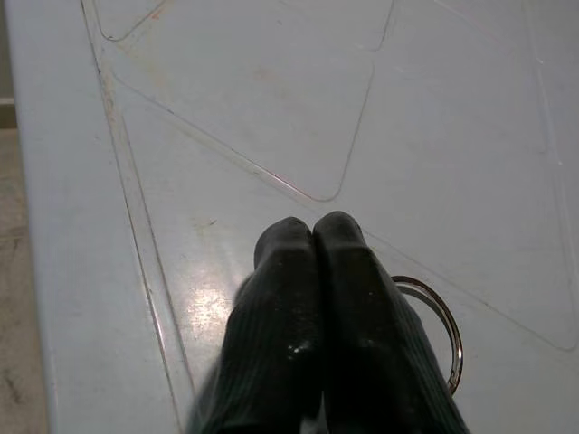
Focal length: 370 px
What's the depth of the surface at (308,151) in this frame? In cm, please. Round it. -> 15
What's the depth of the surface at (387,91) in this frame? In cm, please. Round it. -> 18
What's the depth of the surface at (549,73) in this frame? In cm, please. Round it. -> 25
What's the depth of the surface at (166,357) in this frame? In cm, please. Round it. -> 9
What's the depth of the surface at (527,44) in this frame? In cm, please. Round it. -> 27
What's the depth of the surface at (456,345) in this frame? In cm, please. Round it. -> 12
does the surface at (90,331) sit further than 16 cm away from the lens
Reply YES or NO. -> NO
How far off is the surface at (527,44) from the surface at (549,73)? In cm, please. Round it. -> 3
